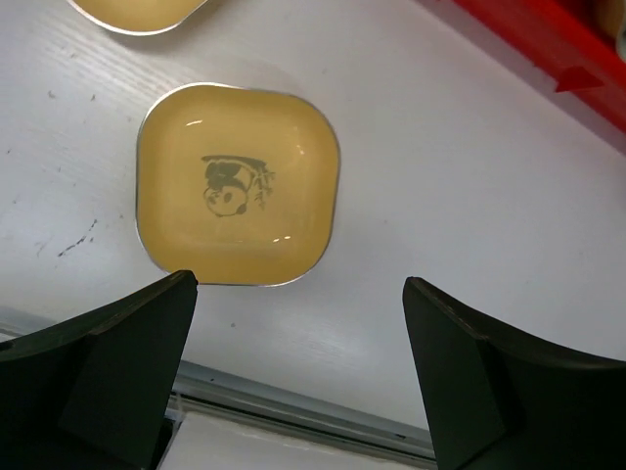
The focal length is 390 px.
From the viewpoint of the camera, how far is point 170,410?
0.338 meters

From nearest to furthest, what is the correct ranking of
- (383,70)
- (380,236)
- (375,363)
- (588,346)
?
(383,70) < (380,236) < (375,363) < (588,346)

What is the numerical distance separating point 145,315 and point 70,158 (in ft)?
0.739

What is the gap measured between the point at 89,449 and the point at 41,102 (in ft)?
0.873

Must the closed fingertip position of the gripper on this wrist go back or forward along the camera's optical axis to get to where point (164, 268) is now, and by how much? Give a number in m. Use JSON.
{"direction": "forward", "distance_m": 0.131}

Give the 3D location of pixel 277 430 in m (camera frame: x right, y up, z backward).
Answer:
(-0.035, -0.186, -0.371)

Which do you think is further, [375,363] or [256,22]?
[375,363]

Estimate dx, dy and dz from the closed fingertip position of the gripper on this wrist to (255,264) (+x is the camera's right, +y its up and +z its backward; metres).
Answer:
(-0.041, -0.005, -0.167)

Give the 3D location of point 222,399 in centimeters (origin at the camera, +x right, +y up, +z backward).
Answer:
(-8.4, -14.8, -35.3)

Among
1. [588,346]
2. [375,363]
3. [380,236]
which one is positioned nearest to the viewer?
[380,236]

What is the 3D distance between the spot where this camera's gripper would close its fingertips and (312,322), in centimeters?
21.4

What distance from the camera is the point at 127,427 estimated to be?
9.8 centimetres

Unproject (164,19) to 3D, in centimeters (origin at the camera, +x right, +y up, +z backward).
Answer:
(-9.9, 14.7, -25.4)

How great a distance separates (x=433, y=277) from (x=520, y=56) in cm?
21.6

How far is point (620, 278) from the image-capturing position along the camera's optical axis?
44.3 cm

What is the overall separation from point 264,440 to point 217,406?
0.057 meters

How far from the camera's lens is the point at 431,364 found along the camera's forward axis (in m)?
0.113

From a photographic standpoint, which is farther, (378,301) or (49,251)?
(378,301)

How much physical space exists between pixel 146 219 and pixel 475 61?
0.304 metres

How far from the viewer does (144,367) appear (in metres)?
0.106

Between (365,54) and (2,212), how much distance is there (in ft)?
0.974

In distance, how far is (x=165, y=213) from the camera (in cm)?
29.4

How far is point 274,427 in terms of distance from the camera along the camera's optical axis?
0.371 m

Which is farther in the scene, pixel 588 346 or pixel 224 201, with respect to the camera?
pixel 588 346

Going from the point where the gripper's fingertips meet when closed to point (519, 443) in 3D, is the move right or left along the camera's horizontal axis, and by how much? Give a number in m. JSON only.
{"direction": "right", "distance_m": 0.043}

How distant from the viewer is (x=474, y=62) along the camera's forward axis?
334 millimetres

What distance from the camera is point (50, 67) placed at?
258 millimetres
